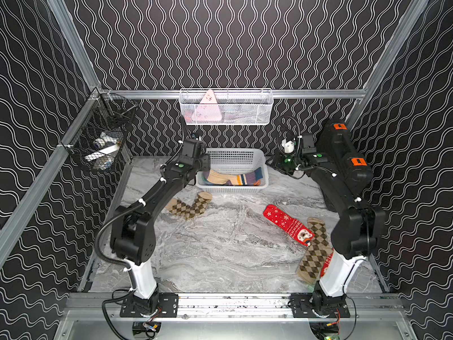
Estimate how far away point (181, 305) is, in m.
0.773
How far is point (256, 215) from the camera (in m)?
1.000
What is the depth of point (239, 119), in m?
0.916
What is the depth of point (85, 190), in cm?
86.8
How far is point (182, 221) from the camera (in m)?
0.973
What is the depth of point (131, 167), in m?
1.196
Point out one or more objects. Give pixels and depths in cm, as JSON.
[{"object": "aluminium base rail", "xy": [202, 305], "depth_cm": 77.2}, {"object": "white items in black basket", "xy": [103, 156], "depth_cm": 74.4}, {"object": "pink triangular item", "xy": [208, 109], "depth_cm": 87.8}]
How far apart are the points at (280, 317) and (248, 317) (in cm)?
11.4
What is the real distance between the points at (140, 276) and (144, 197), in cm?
21.7
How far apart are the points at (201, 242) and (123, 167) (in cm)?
67.3
